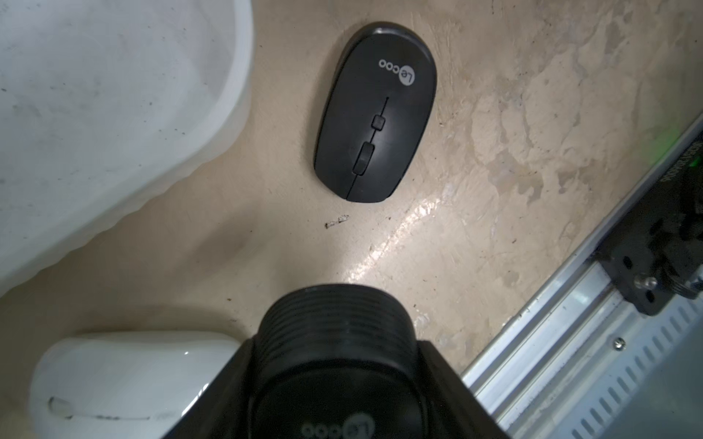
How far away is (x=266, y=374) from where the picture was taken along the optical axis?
64 millimetres

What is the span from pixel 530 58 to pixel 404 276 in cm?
16.6

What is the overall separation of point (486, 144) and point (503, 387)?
0.171 metres

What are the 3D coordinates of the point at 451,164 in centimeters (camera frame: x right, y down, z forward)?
(7.5, -3.1, 16.6)

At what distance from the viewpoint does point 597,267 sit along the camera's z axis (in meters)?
0.193

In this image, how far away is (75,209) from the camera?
13.1cm

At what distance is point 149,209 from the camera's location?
0.451 ft

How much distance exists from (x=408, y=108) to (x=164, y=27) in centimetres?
13.7

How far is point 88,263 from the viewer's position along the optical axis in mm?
135

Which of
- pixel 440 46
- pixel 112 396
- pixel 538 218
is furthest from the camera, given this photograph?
pixel 538 218

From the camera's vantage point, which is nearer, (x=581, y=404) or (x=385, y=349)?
(x=385, y=349)

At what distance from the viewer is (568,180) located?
0.599 feet

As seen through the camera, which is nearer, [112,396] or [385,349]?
[385,349]

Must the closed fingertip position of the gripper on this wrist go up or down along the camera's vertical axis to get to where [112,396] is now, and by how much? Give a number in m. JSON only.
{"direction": "down", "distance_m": 0.037}

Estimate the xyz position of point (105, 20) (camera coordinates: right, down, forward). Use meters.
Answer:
(-0.121, -0.093, 0.127)

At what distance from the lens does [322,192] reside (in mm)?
153

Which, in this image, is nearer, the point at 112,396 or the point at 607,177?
the point at 112,396

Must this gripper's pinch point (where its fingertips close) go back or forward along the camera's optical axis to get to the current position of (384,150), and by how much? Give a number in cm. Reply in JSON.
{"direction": "forward", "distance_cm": 4.2}

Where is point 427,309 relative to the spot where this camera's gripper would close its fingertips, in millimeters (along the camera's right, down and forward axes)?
(61, 13, 77)

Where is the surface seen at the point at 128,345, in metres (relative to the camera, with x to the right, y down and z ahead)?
(-0.114, 0.067, 0.132)

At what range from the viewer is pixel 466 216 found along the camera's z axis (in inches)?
6.76

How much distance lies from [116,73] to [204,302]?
0.412 feet

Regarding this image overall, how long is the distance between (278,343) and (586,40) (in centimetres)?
26.6

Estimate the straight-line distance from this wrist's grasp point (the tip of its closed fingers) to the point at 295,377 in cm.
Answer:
3.8

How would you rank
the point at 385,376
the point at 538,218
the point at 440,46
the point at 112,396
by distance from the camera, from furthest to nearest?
the point at 538,218 → the point at 440,46 → the point at 112,396 → the point at 385,376

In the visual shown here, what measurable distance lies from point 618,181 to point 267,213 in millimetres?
263

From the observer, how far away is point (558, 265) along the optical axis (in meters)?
0.188
